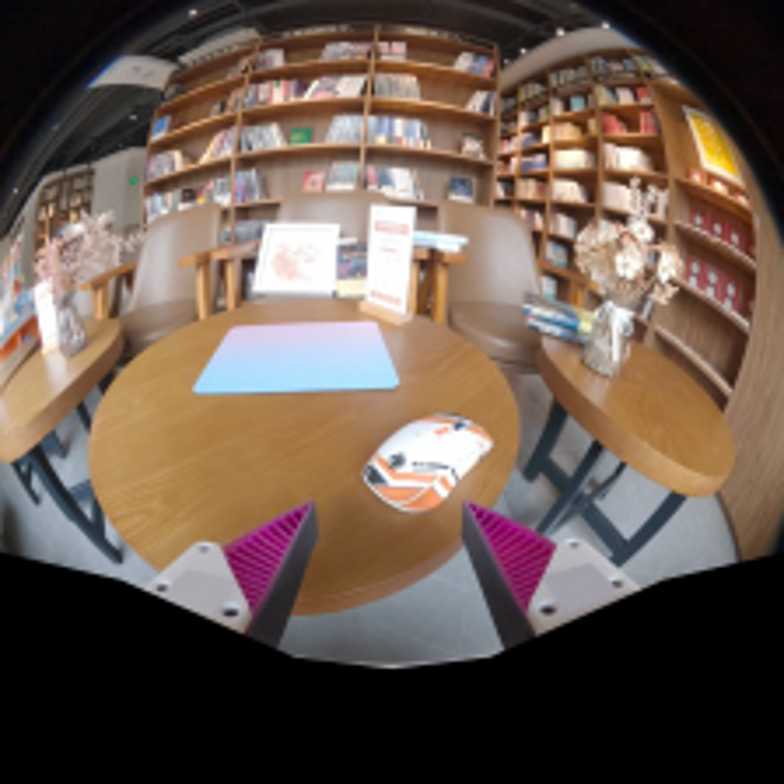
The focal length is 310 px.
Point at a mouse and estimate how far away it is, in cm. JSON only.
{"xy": [421, 463], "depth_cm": 23.0}
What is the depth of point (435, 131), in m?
1.59
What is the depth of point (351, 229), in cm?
104.7
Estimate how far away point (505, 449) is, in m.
0.29
